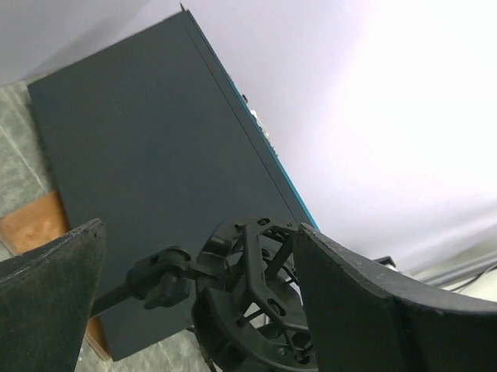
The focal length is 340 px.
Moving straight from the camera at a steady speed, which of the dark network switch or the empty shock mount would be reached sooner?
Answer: the empty shock mount
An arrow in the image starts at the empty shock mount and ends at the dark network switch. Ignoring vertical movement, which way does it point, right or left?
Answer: left
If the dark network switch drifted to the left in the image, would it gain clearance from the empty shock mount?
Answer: yes
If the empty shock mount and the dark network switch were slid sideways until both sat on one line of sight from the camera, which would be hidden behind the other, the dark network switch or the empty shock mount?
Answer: the dark network switch
